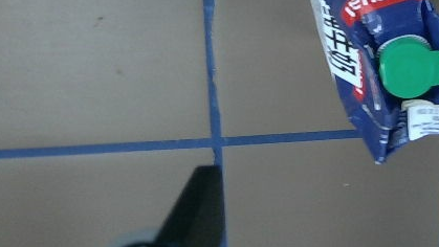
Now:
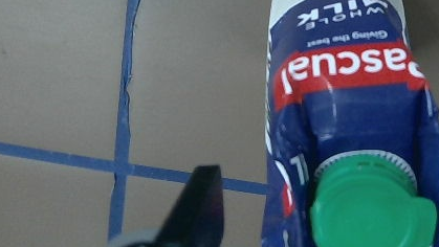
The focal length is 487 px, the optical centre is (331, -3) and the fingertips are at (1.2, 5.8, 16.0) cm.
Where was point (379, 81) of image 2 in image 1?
[400, 0]
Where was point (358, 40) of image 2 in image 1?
out of view
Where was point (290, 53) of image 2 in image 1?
out of view
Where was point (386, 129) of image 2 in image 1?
[408, 22]
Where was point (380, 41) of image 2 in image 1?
out of view
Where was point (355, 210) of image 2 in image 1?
[402, 64]
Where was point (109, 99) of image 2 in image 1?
[201, 91]
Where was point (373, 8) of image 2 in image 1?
out of view
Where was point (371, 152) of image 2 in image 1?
[404, 36]
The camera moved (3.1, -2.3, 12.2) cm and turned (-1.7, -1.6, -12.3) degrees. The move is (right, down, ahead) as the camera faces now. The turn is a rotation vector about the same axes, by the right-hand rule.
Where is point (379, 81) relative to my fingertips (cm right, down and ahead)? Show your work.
In image 1: (400, 0)
Lens distortion: small
Without the rotation = (400, 0) rotated by (1.7, 1.6, 12.3) degrees = (413, 2)
Parallax in y = 2 - 81 = -79 px
Pixels from centre = 2 - (-3) = 5 px
Depth = (focal length * move down - pixels from centre * move ahead) / parallax = (487 * (-2.3) - 5 * 12.2) / (-79) = (-1120.1 - 61) / (-79) = -1181.1 / (-79) = 15.0 cm
Right of the camera = (x - centre x) * depth / focal length = (379 - 331) * 15.0 / 487 = 1.5 cm
Down from the camera = (y - centre y) * depth / focal length = (81 - (-3)) * 15.0 / 487 = 2.6 cm
From the fingertips = (right, down, depth) - fingertips = (1.5, 2.6, 15.0) - (1.2, 5.8, 16.0) = (0.3, -3.2, -1.0) cm
Would closing now pinch that exact spot? no
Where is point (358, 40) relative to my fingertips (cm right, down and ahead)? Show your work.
In image 1: out of view, so can't triangulate
Estimated depth ~ 15.9 cm
Right of the camera = (x - centre x) * depth / focal length = (358 - 331) * 15.9 / 487 = 0.9 cm
Down from the camera = (y - centre y) * depth / focal length = (40 - (-3)) * 15.9 / 487 = 1.4 cm
From the fingertips = (right, down, depth) - fingertips = (0.9, 1.4, 15.9) - (1.2, 5.8, 16.0) = (-0.3, -4.4, -0.1) cm
Would closing now pinch that exact spot? no
